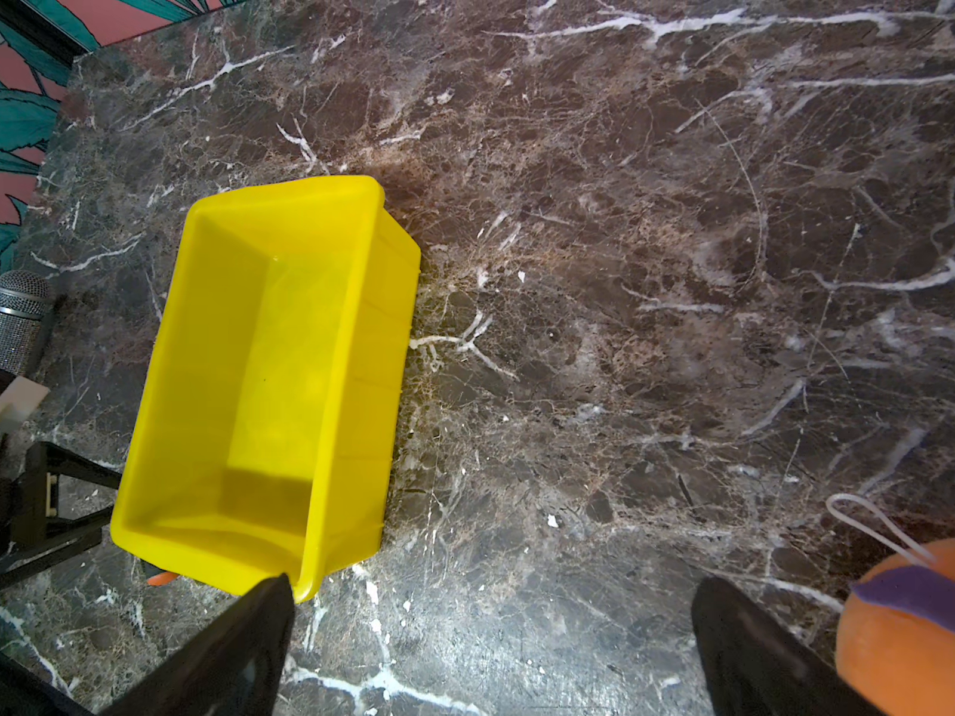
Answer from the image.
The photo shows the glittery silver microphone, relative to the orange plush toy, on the left.
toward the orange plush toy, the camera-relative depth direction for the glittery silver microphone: closer
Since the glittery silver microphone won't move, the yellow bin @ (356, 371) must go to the left in the image to meet it.
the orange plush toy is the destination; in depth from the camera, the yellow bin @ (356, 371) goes closer
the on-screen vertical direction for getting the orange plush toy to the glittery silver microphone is up
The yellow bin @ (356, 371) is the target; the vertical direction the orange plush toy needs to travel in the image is up.
